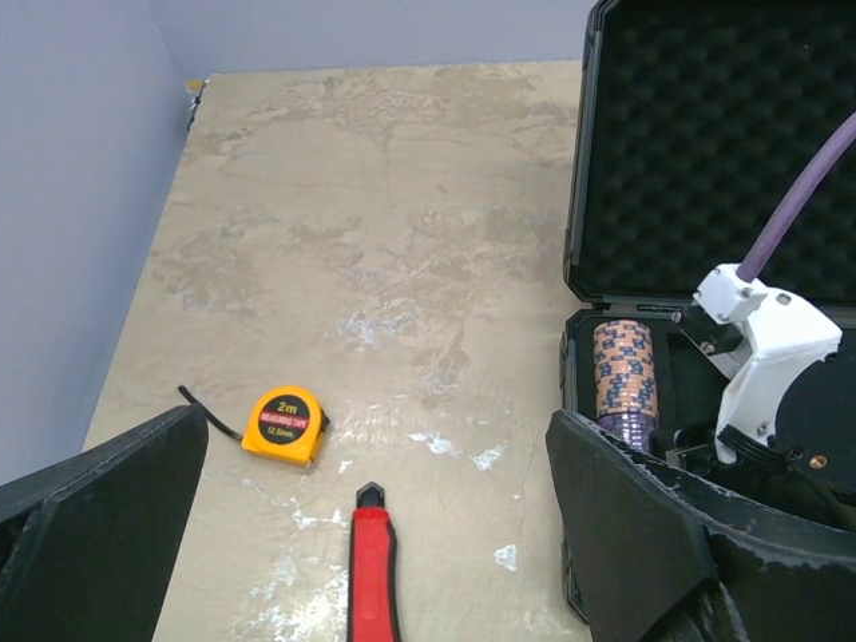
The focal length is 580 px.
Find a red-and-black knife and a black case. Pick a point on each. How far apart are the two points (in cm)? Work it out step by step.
Red-and-black knife: pixel (371, 614), depth ≈ 36.9 cm
Black case: pixel (725, 80), depth ≈ 38.7 cm
Offset across the image ≈ 42.5 cm
Depth offset = 38.7 − 36.9 = 1.8 cm
Straight-line distance = √(offset across the image² + depth offset²) = √(42.5² + 1.8²) = 42.5 cm
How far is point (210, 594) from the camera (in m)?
0.40
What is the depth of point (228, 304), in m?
0.52
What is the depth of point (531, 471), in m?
0.42
